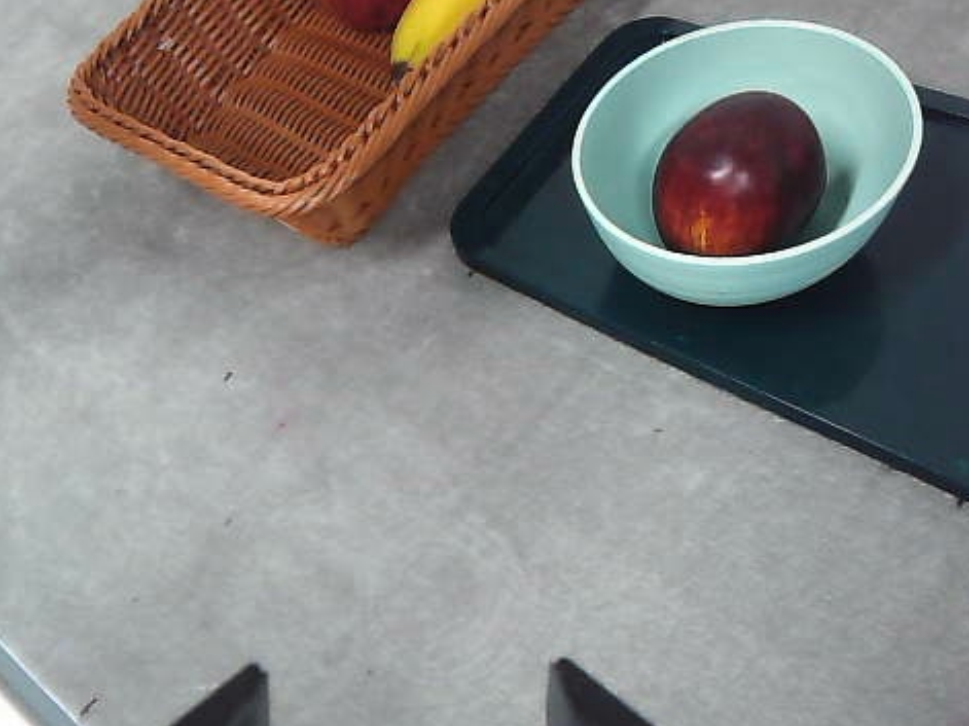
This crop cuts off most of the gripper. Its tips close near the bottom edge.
the bowl located at (634, 134) from fingertips, gripper axes (inches): right 3.8, up 2.5 and forward 12.0
